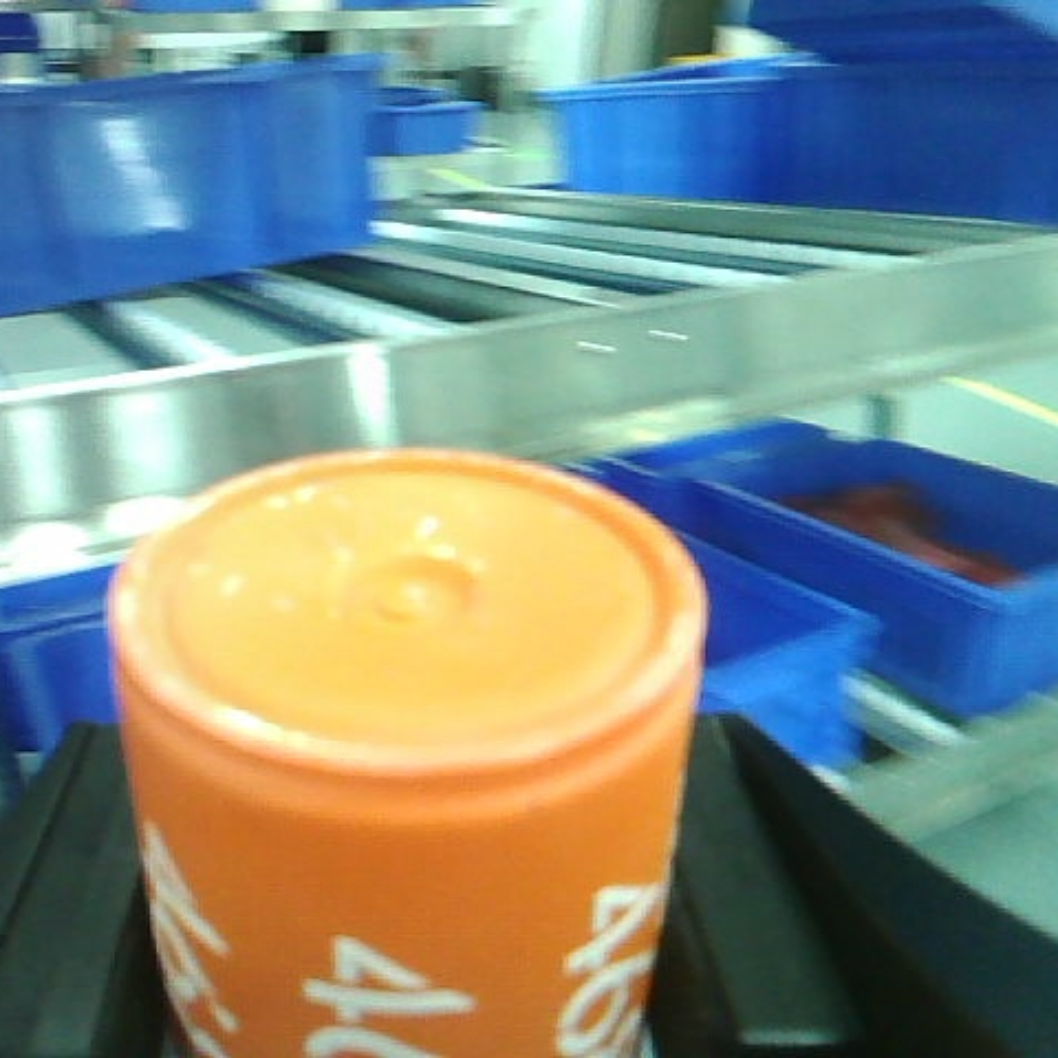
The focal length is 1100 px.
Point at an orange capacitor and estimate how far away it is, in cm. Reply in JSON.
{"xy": [406, 730], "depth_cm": 7.4}
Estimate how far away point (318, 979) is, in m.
0.079
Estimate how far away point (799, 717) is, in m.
1.135
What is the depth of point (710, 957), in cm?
8.2
